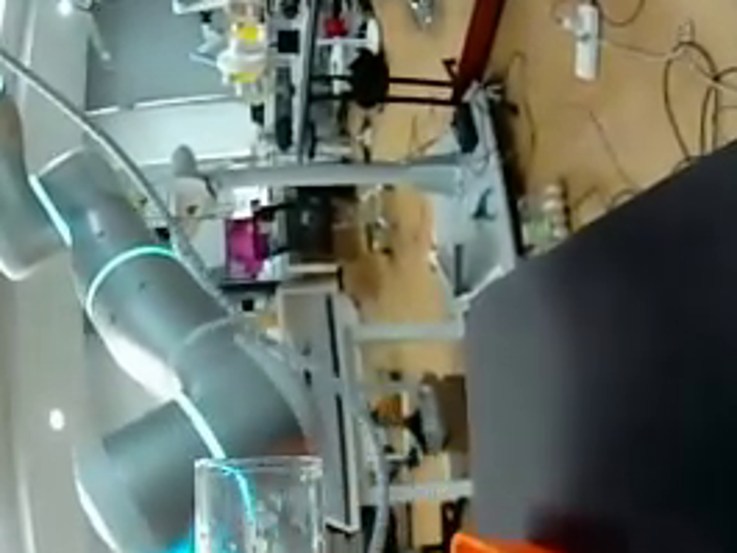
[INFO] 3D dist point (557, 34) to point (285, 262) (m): 3.52
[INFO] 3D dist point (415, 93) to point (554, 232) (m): 1.67
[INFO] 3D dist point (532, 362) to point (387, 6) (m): 3.74
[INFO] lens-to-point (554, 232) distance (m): 1.87
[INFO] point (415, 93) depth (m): 3.25
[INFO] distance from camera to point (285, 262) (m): 4.97
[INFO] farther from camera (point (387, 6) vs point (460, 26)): point (387, 6)
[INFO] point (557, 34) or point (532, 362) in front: point (532, 362)
